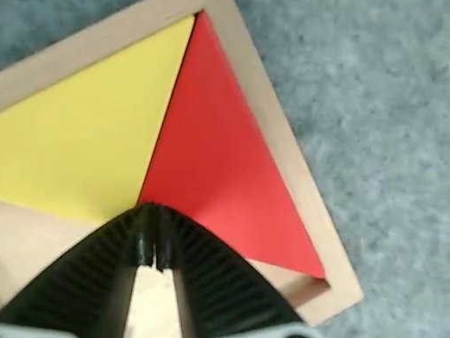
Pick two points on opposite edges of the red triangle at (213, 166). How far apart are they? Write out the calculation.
Actual size ~ 4.3 cm
Endpoints: (140, 200), (265, 143)
Size in pixels = sqrt((265 - 140)**2 + (200 - 143)**2) = 137 px
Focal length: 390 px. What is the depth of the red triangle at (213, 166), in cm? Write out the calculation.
Depth = focal length * actual size / size in pixels = 390 * 4.3 / 137 = 12.2 cm
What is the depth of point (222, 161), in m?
0.122
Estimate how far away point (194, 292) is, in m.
0.088
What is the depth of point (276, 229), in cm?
12.8
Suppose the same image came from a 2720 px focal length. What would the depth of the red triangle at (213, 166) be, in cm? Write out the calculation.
Depth = focal length * actual size / size in pixels = 2720 * 4.3 / 137 = 85.4 cm
